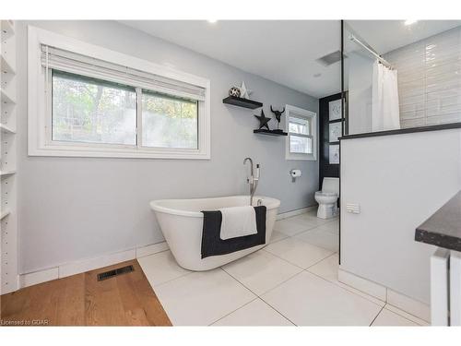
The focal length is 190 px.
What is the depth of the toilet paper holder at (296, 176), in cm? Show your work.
Edges: (294, 169), (294, 182)
Actual size: about 24.9 cm
Apparent size = 182 - 169 = 13 px
Distance from the camera = focal length * actual size / apparent size = 190 * 24.9 / 13 = 363.9 cm
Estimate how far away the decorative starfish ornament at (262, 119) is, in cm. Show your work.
Edges: (262, 108), (262, 129)
Actual size: about 33.1 cm
Apparent size = 129 - 108 = 21 px
Distance from the camera = focal length * actual size / apparent size = 190 * 33.1 / 21 = 299.5 cm
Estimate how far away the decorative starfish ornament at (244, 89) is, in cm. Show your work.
Edges: (243, 81), (243, 98)
Actual size: about 24.0 cm
Apparent size = 98 - 81 = 17 px
Distance from the camera = focal length * actual size / apparent size = 190 * 24.0 / 17 = 268.2 cm
